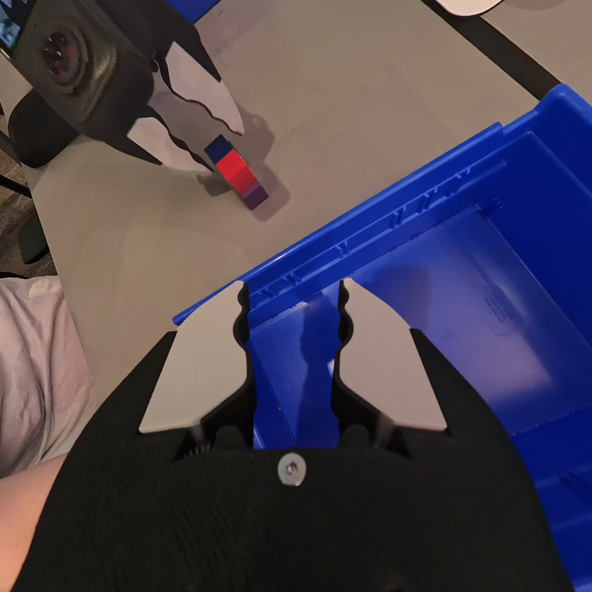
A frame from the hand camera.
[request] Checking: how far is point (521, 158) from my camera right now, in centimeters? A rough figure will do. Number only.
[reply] 17
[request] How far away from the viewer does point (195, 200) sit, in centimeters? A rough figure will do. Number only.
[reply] 32
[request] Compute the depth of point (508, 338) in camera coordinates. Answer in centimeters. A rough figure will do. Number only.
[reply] 21
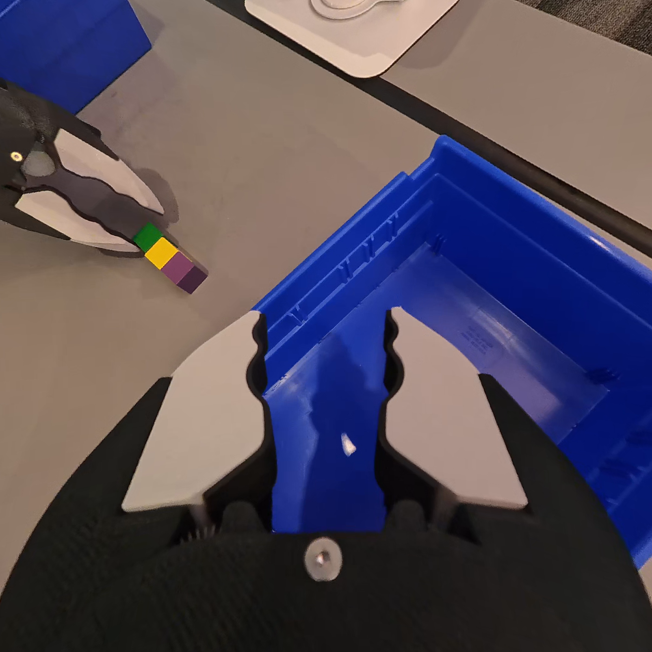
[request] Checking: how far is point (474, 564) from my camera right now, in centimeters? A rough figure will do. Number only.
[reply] 5
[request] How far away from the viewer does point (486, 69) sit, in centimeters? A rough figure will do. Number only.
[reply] 34
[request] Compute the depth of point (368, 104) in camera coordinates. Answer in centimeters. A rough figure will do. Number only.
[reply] 35
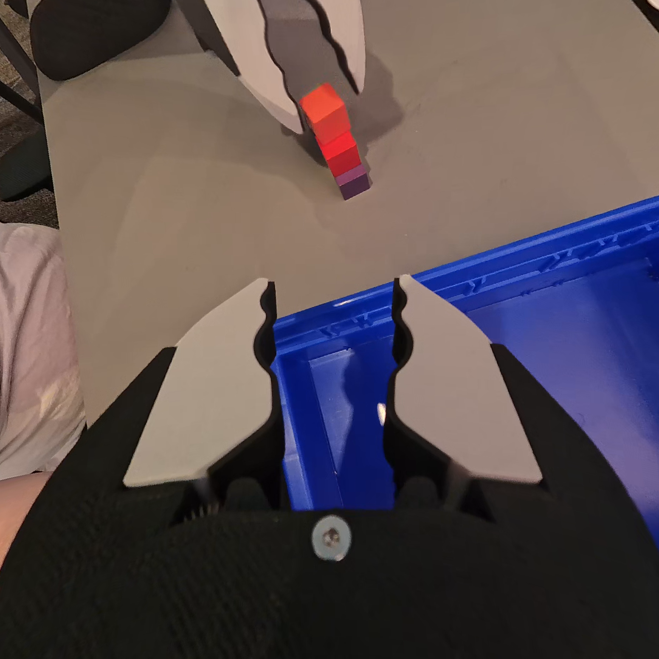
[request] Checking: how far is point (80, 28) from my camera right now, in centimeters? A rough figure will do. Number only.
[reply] 38
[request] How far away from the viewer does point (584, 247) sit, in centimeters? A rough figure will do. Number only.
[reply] 18
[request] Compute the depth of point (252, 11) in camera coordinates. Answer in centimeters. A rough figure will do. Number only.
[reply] 18
